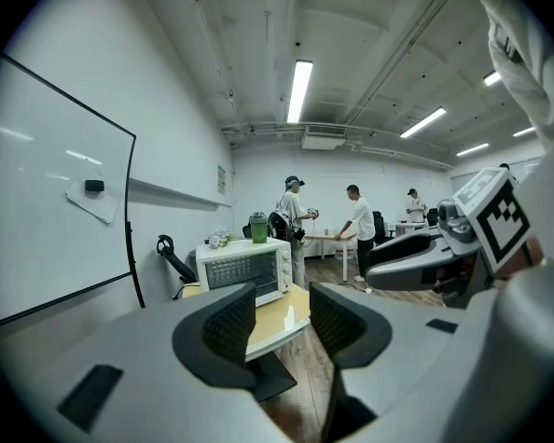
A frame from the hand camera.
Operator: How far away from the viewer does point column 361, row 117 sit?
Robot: 2754 mm.
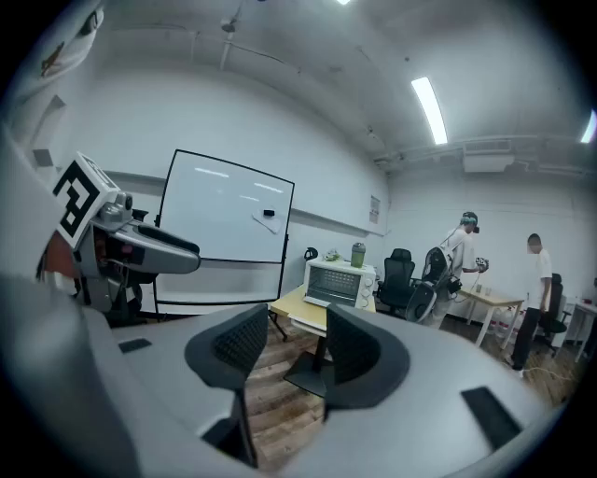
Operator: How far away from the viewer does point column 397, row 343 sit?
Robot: 44 mm.
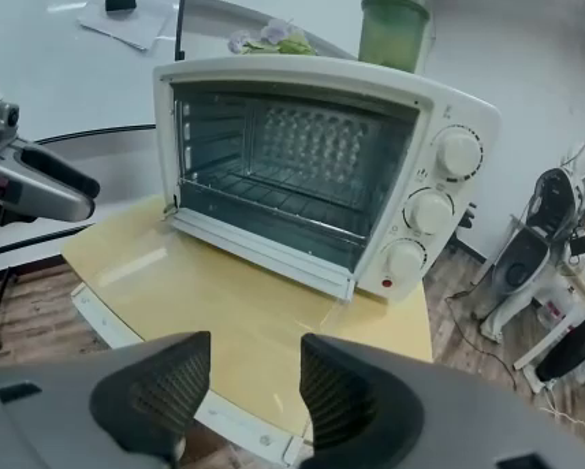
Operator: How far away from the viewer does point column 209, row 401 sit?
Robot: 149 mm.
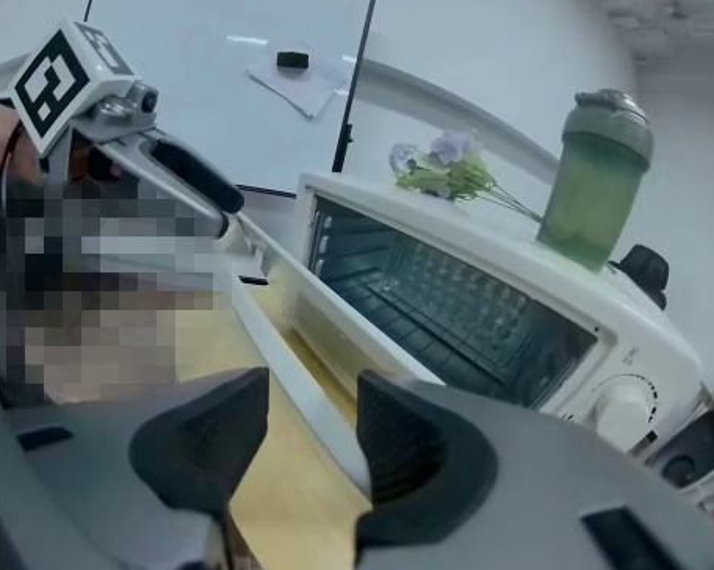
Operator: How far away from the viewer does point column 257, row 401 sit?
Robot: 86 mm.
